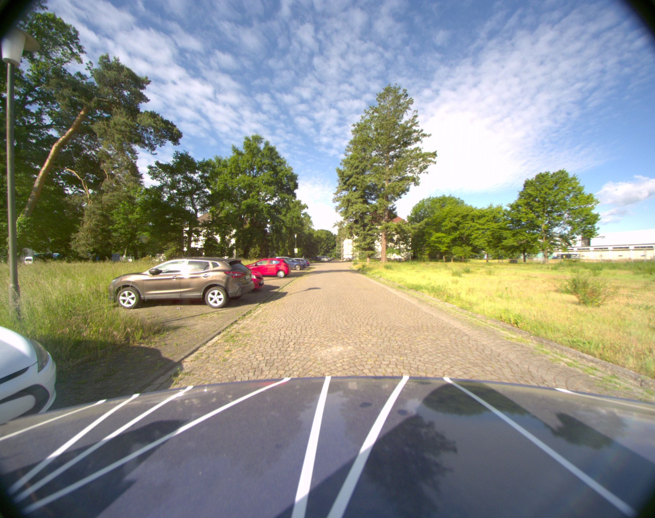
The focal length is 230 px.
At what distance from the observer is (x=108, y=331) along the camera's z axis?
4.25m

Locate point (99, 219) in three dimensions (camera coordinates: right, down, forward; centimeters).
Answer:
(-2071, -377, 2075)

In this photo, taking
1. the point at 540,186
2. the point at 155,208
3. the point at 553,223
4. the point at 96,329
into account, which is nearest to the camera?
the point at 96,329

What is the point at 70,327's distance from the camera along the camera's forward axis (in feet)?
12.9

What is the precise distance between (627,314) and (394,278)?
9766 mm

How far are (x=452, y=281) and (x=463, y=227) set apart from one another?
33.1 metres

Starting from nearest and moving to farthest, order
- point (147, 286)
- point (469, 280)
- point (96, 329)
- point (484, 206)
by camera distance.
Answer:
1. point (96, 329)
2. point (147, 286)
3. point (469, 280)
4. point (484, 206)

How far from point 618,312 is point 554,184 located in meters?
27.9

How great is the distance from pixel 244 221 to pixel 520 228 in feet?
145

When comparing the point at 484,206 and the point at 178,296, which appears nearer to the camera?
the point at 178,296

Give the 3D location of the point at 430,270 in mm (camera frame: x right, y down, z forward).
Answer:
(9997, 878, 22659)

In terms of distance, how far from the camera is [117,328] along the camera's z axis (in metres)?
4.40

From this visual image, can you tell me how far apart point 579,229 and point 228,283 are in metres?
34.0

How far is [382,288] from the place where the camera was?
12.0 metres

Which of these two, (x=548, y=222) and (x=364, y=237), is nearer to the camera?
(x=548, y=222)

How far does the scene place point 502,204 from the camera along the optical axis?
125 ft

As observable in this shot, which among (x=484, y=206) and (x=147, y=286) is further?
(x=484, y=206)

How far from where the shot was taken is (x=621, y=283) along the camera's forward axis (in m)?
12.1

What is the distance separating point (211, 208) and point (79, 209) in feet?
67.6

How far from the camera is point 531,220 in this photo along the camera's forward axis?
26.7 meters

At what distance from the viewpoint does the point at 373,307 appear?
749 centimetres

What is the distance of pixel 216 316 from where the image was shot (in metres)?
6.81

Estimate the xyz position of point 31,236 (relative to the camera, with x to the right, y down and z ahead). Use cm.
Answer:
(-2901, -245, 2244)
